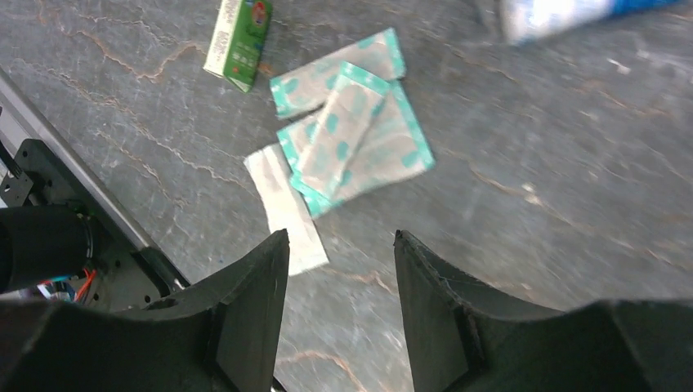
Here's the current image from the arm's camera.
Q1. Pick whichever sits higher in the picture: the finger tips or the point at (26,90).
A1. the point at (26,90)

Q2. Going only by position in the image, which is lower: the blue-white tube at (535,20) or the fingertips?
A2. the fingertips

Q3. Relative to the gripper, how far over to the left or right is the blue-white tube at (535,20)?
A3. right by 9.2 cm

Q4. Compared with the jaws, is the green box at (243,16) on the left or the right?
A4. left

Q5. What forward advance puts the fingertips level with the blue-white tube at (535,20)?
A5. 8.9 cm

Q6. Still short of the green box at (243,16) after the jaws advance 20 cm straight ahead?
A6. no

